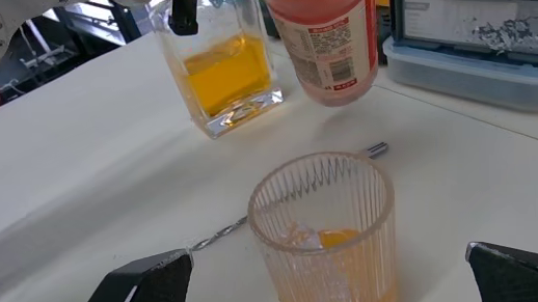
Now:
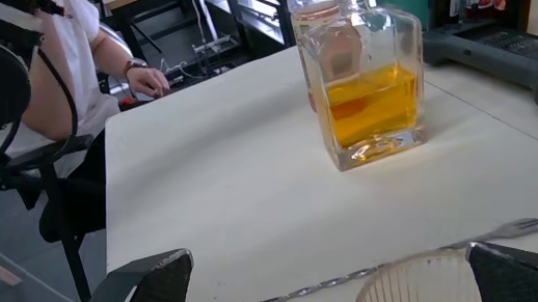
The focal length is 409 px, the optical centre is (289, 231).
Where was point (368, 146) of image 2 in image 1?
[233, 112]
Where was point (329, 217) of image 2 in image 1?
[212, 179]
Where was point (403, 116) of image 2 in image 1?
[259, 81]
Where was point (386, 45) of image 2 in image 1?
[230, 18]
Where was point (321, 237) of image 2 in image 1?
[209, 197]
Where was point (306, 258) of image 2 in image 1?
[200, 217]
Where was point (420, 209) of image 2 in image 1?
[290, 155]
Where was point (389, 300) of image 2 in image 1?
[277, 207]
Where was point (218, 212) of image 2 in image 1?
[101, 199]
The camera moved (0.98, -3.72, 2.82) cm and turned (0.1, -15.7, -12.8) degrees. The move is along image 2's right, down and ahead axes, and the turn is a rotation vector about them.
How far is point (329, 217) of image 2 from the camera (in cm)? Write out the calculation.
Same point in image 1: (212, 179)
Lens distortion: small
With the camera's turn undone = (212, 179) rotated by (-0.1, 15.7, 12.8) degrees = (337, 177)
Disparity in y = 177 - 217 = -40 px
Pixels from centre = 177 - 231 = -54 px
Depth = (focal length · move down - pixels from centre · move ahead) / disparity = (409 · (-3.72) - (-54) · 2.82) / (-40) = (-1521.48 - (-152.28)) / (-40) = -1369.2 / (-40) = 34.2 cm
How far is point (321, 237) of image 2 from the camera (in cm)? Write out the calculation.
Same point in image 1: (209, 197)
Lens distortion: small
With the camera's turn undone = (209, 197) rotated by (-0.1, 15.7, 12.8) degrees = (331, 194)
Disparity in y = 194 - 237 = -43 px
Pixels from centre = 194 - 231 = -37 px
Depth = (focal length · move down - pixels from centre · move ahead) / disparity = (409 · (-3.72) - (-37) · 2.82) / (-43) = (-1521.48 - (-104.34)) / (-43) = -1417.14 / (-43) = 33.0 cm
